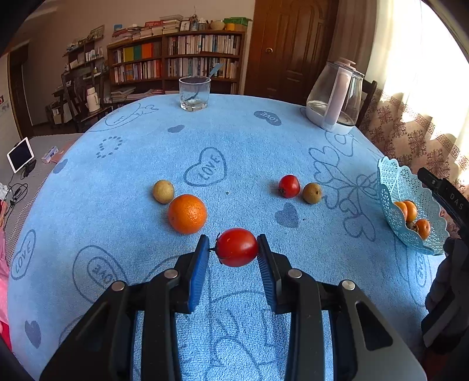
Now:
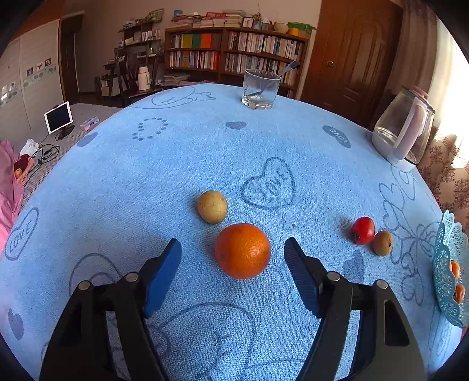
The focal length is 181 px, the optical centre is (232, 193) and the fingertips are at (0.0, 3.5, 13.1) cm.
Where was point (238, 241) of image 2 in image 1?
[179, 205]
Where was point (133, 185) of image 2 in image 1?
[105, 191]
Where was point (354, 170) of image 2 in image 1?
[282, 142]
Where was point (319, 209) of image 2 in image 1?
[248, 178]
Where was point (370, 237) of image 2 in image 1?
[296, 189]
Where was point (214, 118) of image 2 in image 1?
[158, 127]
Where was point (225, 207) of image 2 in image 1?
[172, 189]
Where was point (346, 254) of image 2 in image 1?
[277, 206]
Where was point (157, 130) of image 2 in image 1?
[115, 147]
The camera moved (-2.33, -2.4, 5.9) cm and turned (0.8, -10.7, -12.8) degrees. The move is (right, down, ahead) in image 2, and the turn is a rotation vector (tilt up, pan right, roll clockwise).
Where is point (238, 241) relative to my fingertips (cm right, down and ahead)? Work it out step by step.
Same point in image 1: (179, 205)
Lens distortion: small
Without the rotation = (179, 205) rotated by (-0.8, 10.7, 12.8) degrees = (212, 199)
Parallax in y = 199 − 241 = -42 px
Pixels from centre = 199 − 193 = 6 px
Depth = (focal length × move down − pixels from centre × move ahead) / parallax = (181 × (-2.4) − 6 × 5.9) / (-42) = (-434.4 − 35.4) / (-42) = -469.8 / (-42) = 11.2 cm
Right of the camera = (x − centre x) × depth / focal length = (238 − 232) × 11.2 / 181 = 0.4 cm
Down from the camera = (y − centre y) × depth / focal length = (241 − 193) × 11.2 / 181 = 3.0 cm
From the fingertips = (right, down, depth) − fingertips = (0.4, 3.0, 11.2) − (0.0, 3.5, 13.1) = (0.4, -0.5, -1.9) cm
Is that point where the fingertips would close? yes
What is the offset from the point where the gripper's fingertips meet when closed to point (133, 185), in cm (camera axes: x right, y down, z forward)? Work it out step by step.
Same point in image 1: (105, 191)
Lens distortion: too large to triangulate
Depth by eye ≈ 16.5 cm
Right of the camera ≈ -10.2 cm
Down from the camera ≈ -0.8 cm
From the fingertips = (right, down, depth) − fingertips = (-10.2, -0.8, 16.5) − (0.0, 3.5, 13.1) = (-10.2, -4.3, 3.4) cm
Is that point where the fingertips would close? no
